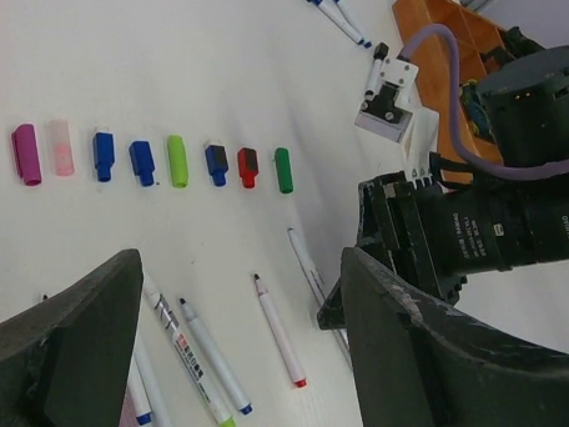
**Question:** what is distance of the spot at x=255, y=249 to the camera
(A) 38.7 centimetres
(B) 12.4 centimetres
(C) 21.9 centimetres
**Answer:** (A) 38.7 centimetres

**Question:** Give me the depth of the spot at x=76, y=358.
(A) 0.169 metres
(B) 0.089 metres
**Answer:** (B) 0.089 metres

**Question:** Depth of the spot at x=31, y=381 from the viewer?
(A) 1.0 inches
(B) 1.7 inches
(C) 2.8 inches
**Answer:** (C) 2.8 inches

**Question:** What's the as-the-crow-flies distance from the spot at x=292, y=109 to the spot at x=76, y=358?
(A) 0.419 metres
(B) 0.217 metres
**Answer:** (A) 0.419 metres

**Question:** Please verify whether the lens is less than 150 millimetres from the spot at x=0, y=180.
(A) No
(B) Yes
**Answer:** (A) No

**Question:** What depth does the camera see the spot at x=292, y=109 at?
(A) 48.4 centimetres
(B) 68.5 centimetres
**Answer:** (A) 48.4 centimetres

